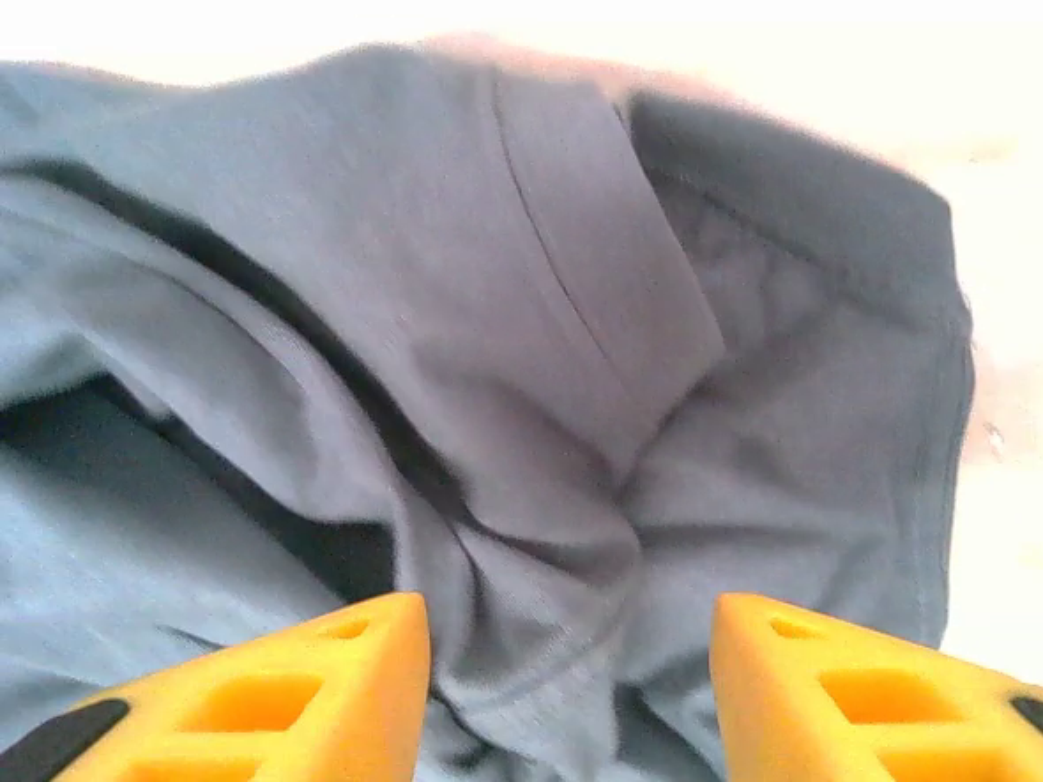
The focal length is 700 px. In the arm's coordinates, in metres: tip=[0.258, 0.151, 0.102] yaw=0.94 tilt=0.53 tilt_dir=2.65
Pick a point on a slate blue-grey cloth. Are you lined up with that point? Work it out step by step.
Slate blue-grey cloth: at (372, 321)
Going straight down, the gripper lands at: (592, 540)
Error right in the picture ≈ -0.048 m
Error up in the picture ≈ 0.050 m
Picture right, in the arm's axes = (cos(yaw), sin(yaw)) = (cos(0.94), sin(0.94)) = (0.590, 0.808)
Picture up, in the arm's axes = (-sin(yaw), cos(yaw)) = (-0.808, 0.590)
Move = error right · picture right + error up · picture up = -0.048 · (0.590, 0.808) + 0.050 · (-0.808, 0.590) = (-0.069, -0.009) m
New position = tip + move = (0.258, 0.151) + (-0.069, -0.009) = (0.189, 0.142) m
Distance to move = √((-0.069)² + (-0.009)²) = 0.070 m
Lined up (within 0.02 m)? 0.070 ≥ 0.02, so no
